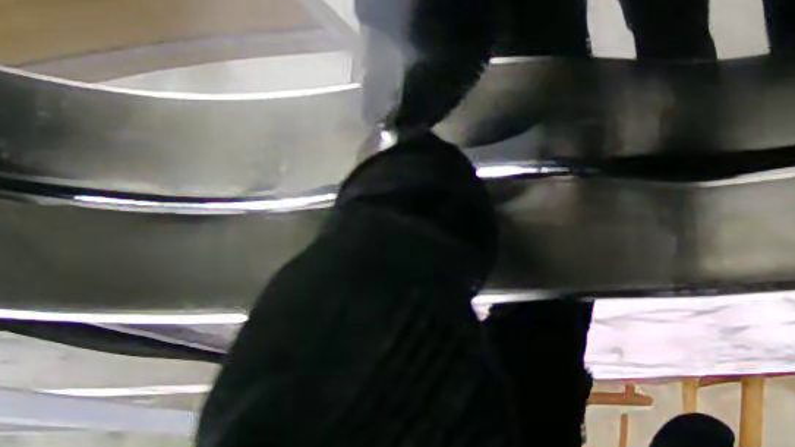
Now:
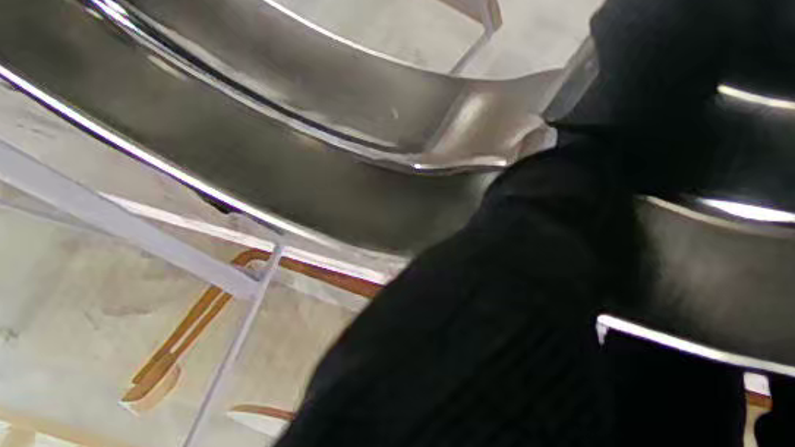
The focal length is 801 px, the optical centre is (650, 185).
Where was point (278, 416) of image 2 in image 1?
out of view
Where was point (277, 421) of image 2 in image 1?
out of view
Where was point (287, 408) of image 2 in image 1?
out of view
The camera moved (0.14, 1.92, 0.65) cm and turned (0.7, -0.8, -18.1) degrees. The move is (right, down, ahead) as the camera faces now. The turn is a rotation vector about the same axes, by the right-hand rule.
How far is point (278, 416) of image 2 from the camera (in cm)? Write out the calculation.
Same point in image 1: out of view, so can't triangulate
Estimated depth ≈ 65.0 cm
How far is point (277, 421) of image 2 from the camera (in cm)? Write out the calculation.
Same point in image 1: out of view, so can't triangulate
Estimated depth ≈ 64.8 cm
